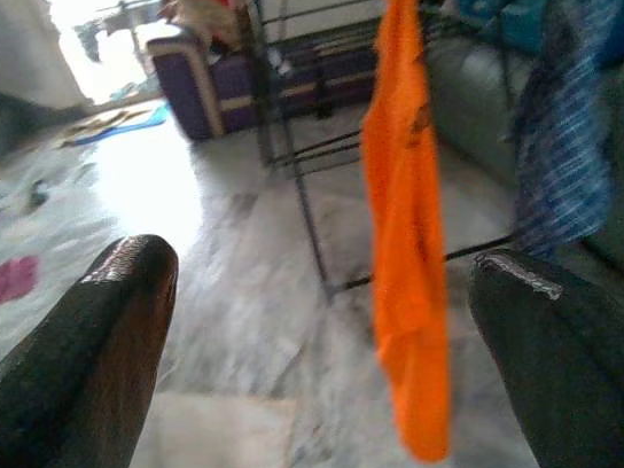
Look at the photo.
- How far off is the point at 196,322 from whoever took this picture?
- 1.111 meters
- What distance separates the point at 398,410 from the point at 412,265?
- 0.259 meters
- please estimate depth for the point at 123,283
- 0.075 meters
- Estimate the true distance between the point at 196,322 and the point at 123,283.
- 1.085 meters
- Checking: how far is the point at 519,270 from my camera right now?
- 0.085 meters
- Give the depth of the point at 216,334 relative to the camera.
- 1.070 meters
